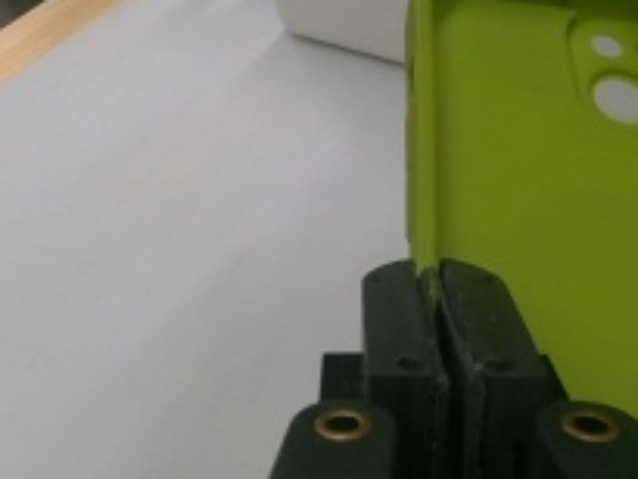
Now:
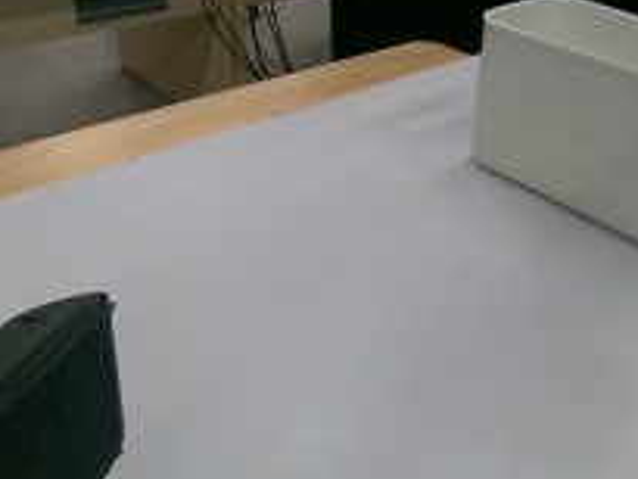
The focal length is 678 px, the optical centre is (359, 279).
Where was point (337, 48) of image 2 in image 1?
out of view
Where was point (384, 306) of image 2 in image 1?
[190, 260]
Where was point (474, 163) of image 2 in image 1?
[291, 35]
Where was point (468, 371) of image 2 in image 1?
[285, 317]
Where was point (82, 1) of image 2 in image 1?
out of view
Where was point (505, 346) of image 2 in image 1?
[327, 272]
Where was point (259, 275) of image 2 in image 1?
[50, 262]
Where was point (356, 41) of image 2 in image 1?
out of view
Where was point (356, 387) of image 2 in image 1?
[161, 375]
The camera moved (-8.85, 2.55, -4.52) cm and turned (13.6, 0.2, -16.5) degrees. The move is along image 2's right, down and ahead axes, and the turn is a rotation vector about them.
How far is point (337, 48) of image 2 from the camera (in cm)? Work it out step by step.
In image 1: out of view, so can't triangulate
Estimated depth ≈ 149.9 cm
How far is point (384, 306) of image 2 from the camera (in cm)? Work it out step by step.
In image 1: (190, 260)
Lens distortion: small
Corrected for the turn = (190, 260) rotated by (-13.6, -0.2, 16.5) degrees = (175, 372)
Parallax in x = 175 - 384 = -209 px
Pixels from centre = 175 - 359 = -184 px
Depth = (focal length · move right - pixels from centre · move ahead) / parallax = (678 · (-8.85) - (-184) · (-4.52)) / (-209) = (-6000.3 - 831.68) / (-209) = -6831.98 / (-209) = 32.7 cm
